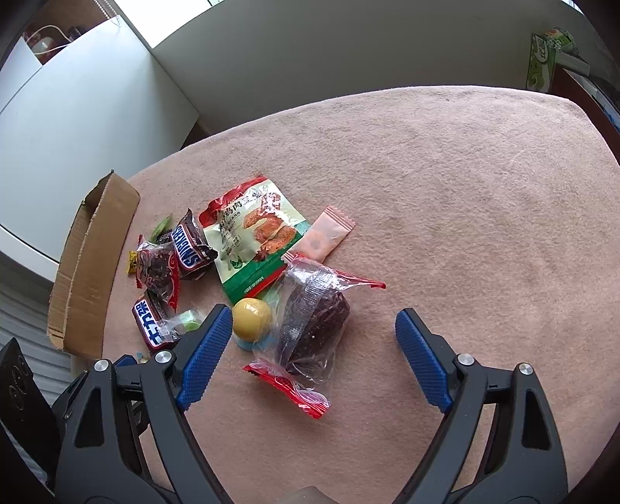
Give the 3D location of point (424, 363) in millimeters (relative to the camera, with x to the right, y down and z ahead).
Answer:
(44, 45, 77)

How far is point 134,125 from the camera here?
429 millimetres

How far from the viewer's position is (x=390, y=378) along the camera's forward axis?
4.15 inches

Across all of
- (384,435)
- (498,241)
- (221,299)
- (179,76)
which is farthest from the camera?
(179,76)

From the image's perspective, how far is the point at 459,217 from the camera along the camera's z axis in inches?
5.10

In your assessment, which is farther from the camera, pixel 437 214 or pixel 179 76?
pixel 179 76

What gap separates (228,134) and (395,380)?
0.29m

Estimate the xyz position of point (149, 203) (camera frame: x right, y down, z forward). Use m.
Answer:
(-0.218, -0.058, 0.266)

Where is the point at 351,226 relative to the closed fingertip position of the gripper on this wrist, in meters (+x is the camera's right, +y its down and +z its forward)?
(0.025, -0.049, 0.023)

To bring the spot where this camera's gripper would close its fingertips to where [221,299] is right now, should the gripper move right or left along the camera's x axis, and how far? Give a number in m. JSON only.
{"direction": "left", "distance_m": 0.066}

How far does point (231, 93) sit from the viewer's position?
1.954 feet

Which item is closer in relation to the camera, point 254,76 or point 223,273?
point 223,273

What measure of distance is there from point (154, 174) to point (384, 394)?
0.39 m

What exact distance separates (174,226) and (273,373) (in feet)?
0.60

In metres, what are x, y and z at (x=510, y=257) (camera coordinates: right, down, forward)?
(0.120, 0.007, 0.107)

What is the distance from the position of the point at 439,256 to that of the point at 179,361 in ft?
0.45

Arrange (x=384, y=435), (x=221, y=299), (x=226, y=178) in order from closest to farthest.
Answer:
(x=384, y=435) → (x=221, y=299) → (x=226, y=178)

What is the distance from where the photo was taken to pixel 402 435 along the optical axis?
8.8cm

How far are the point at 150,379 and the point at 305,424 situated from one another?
91 millimetres

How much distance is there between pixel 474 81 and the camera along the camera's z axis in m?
0.45

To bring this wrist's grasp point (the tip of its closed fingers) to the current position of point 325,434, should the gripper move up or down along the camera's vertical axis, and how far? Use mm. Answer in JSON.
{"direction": "down", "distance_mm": 67}

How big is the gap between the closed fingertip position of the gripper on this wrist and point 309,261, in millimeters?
28

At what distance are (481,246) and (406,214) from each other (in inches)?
2.08

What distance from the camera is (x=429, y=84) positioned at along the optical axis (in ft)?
1.66

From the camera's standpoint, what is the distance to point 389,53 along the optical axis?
0.45 m

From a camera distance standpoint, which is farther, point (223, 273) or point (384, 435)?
point (223, 273)

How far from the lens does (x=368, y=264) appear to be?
13.9cm
